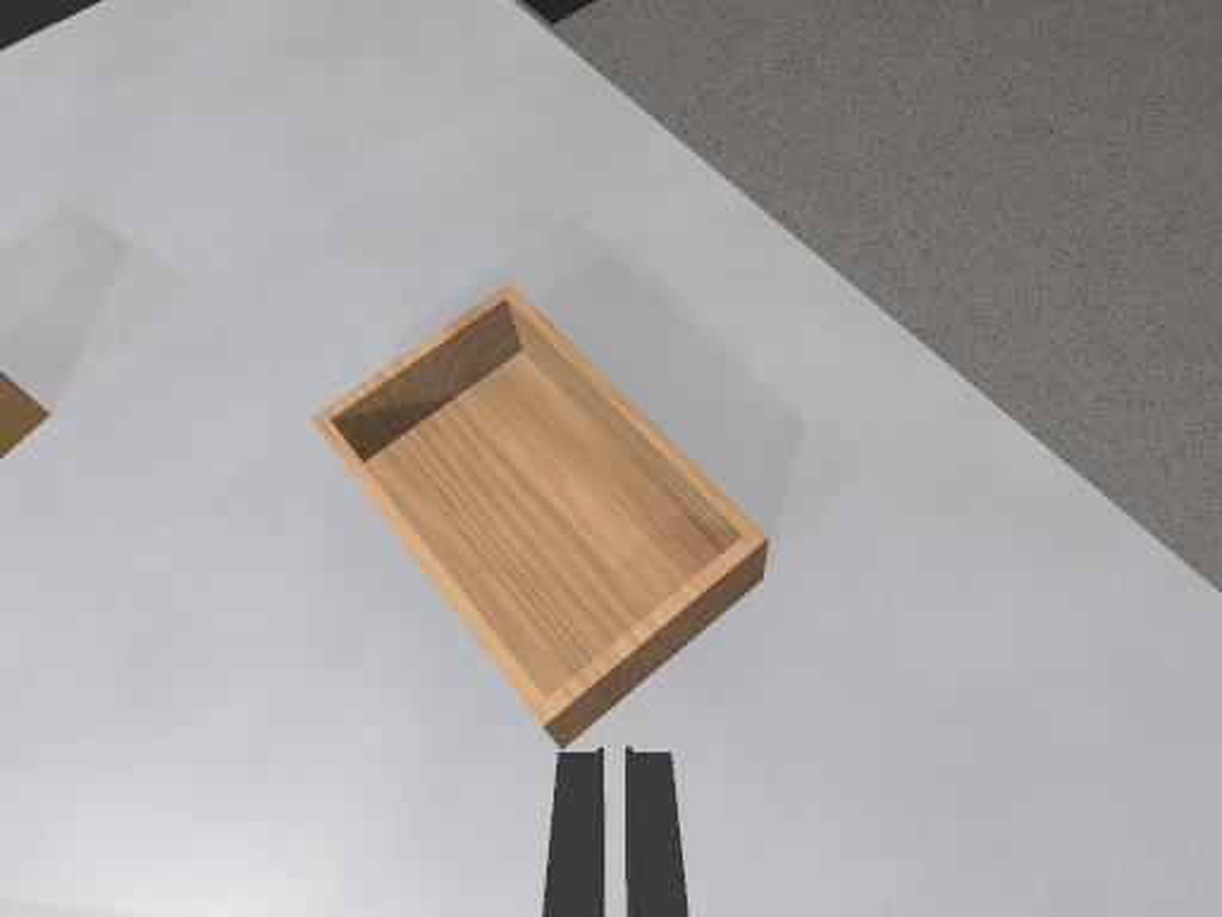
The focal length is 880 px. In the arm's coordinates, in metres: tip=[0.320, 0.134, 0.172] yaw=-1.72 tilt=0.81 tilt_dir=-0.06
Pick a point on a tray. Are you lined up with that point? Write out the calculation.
Tray: pixel (545, 509)
Going straight down, the gripper lands at: (664, 870)
Error right in the image ≈ -0.030 m
Error up in the image ≈ 0.094 m
Image right, in the arm's axes = (cos(yaw), sin(yaw)) = (cos(-1.72), sin(-1.72)) = (-0.149, -0.989)
Image up, in the arm's axes = (-sin(yaw), cos(yaw)) = (0.989, -0.149)
Move = error right × image right + error up × image up = -0.030 × (-0.149, -0.989) + 0.094 × (0.989, -0.149) = (0.097, 0.016) m
Target = tip + move = (0.320, 0.134) + (0.097, 0.016) = (0.417, 0.150) m
Distance to move = √(0.097² + 0.016²) = 0.098 m
Lined up (within 0.02 m)? 0.098 ≥ 0.02, so no
